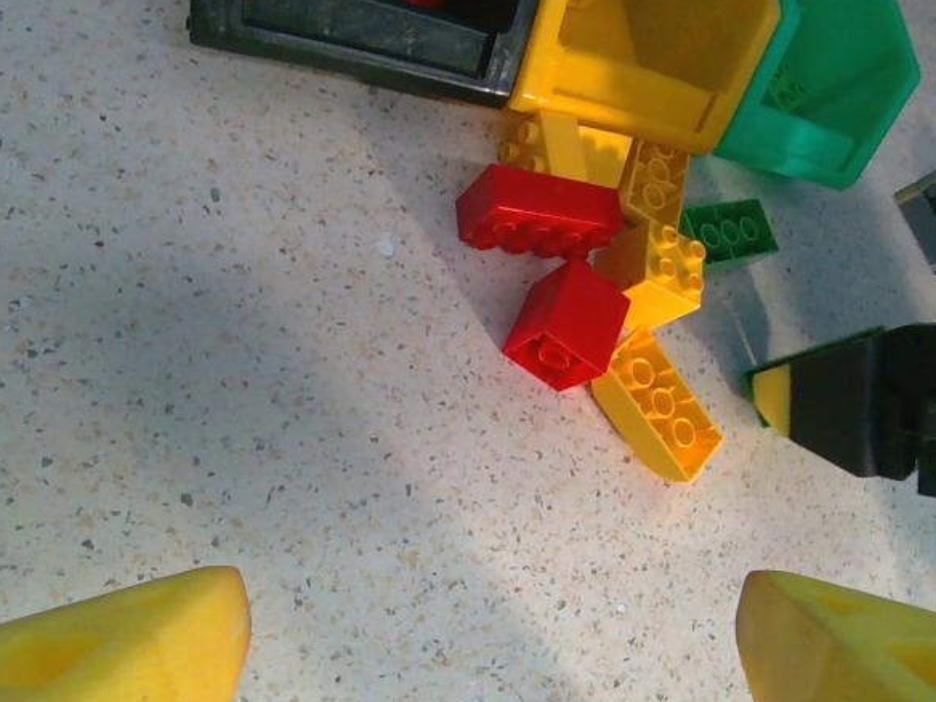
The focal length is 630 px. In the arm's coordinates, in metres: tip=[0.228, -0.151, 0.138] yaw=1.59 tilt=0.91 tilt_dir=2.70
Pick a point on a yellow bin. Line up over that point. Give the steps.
Yellow bin: at (595, 34)
Where the gripper would land: (293, 587)
Offset right in the image ≈ 0.128 m
Offset up in the image ≈ 0.281 m
Image right, in the arm's axes = (cos(yaw), sin(yaw)) = (cos(1.59), sin(1.59)) = (-0.019, 1.000)
Image up, in the arm's axes = (-sin(yaw), cos(yaw)) = (-1.000, -0.019)
Move = offset right · image right + offset up · image up = 0.128 · (-0.019, 1.000) + 0.281 · (-1.000, -0.019) = (-0.283, 0.123) m
New position = tip + move = (0.228, -0.151) + (-0.283, 0.123) = (-0.055, -0.028) m
Length of the move = √((-0.283)² + 0.123²) = 0.309 m
Lined up to begin with (within 0.02 m)? 0.309 ≥ 0.02, so no
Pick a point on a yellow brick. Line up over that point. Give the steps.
Yellow brick: at (651, 262)
Where the gripper would land: (293, 587)
Offset right in the image ≈ 0.124 m
Offset up in the image ≈ 0.129 m
Image right, in the arm's axes = (cos(yaw), sin(yaw)) = (cos(1.59), sin(1.59)) = (-0.019, 1.000)
Image up, in the arm's axes = (-sin(yaw), cos(yaw)) = (-1.000, -0.019)
Move = offset right · image right + offset up · image up = 0.124 · (-0.019, 1.000) + 0.129 · (-1.000, -0.019) = (-0.131, 0.122) m
New position = tip + move = (0.228, -0.151) + (-0.131, 0.122) = (0.097, -0.029) m
Length of the move = √((-0.131)² + 0.122²) = 0.179 m
Lined up to begin with (within 0.02 m)? 0.179 ≥ 0.02, so no
